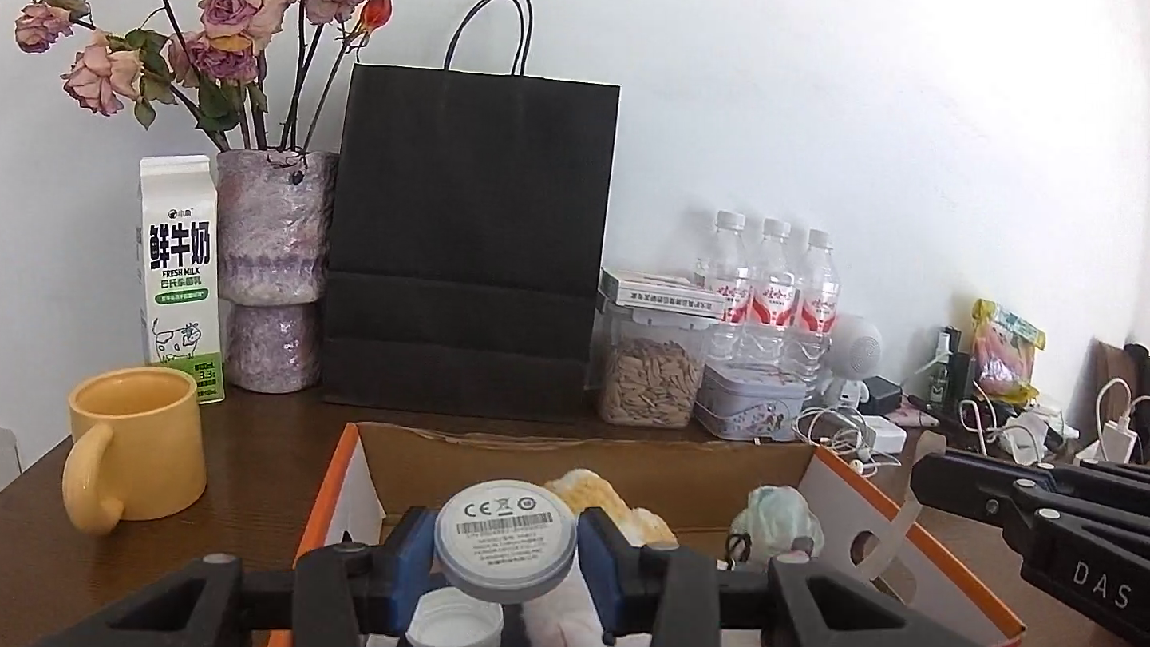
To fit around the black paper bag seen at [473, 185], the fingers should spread 25 centimetres.
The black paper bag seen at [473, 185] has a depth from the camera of 53 centimetres.
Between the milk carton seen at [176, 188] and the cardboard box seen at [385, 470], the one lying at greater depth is the milk carton.
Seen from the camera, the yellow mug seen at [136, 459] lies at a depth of 32 centimetres.
